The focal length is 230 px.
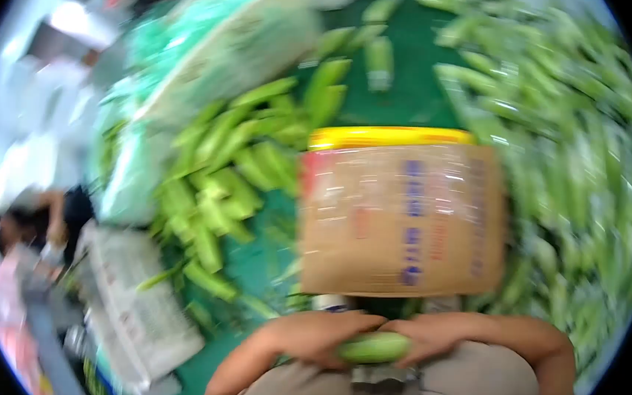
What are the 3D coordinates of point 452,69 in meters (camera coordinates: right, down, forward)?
(0.424, -0.387, 0.524)

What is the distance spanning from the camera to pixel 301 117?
673mm

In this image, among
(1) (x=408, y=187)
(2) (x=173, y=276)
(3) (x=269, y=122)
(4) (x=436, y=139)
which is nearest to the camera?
(1) (x=408, y=187)

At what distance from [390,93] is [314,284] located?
582mm

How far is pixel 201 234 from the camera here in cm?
70.6

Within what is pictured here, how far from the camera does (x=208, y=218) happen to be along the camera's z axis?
698mm

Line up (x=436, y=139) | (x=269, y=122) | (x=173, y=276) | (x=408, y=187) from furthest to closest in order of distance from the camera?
(x=173, y=276) → (x=269, y=122) → (x=436, y=139) → (x=408, y=187)

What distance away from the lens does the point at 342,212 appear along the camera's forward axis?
432 millimetres

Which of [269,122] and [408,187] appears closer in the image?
[408,187]

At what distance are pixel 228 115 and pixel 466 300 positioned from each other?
890mm

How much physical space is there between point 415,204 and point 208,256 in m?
0.662

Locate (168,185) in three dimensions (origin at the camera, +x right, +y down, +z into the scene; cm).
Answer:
(-53.2, -3.8, 69.7)

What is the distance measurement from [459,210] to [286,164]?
19.32 inches

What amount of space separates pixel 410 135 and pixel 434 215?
0.246 m

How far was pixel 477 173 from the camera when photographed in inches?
14.34

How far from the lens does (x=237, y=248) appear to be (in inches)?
27.75

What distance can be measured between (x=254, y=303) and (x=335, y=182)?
1.695 feet

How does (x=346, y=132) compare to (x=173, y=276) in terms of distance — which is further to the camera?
(x=173, y=276)

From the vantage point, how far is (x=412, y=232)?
1.298 feet

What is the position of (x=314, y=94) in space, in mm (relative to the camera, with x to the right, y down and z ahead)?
(-3, -329, 675)

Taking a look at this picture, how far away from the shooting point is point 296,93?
0.680 m

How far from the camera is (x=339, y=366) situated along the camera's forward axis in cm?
27.6
